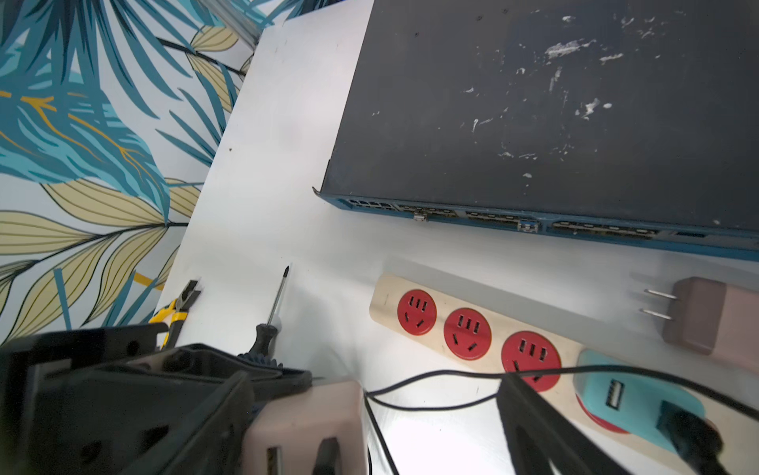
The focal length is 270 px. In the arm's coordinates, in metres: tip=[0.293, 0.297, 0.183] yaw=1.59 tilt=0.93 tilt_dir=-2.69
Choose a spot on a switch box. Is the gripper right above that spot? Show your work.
Switch box: pixel (534, 103)
Going straight down, the gripper lands at: (462, 361)
Gap right in the picture ≈ 0.082 m
Gap up in the picture ≈ 0.185 m
Picture right, in the arm's axes = (cos(yaw), sin(yaw)) = (cos(1.59), sin(1.59)) = (-0.019, 1.000)
Picture up, in the arm's axes = (-sin(yaw), cos(yaw)) = (-1.000, -0.019)
Move = gap right * picture right + gap up * picture up = 0.082 * (-0.019, 1.000) + 0.185 * (-1.000, -0.019) = (-0.187, 0.078) m
Target = tip + move = (0.293, 0.297) + (-0.187, 0.078) = (0.106, 0.375) m
Distance to move = sqrt((-0.187)^2 + 0.078^2) = 0.203 m
Lined up (within 0.02 m)? 0.203 >= 0.02, so no
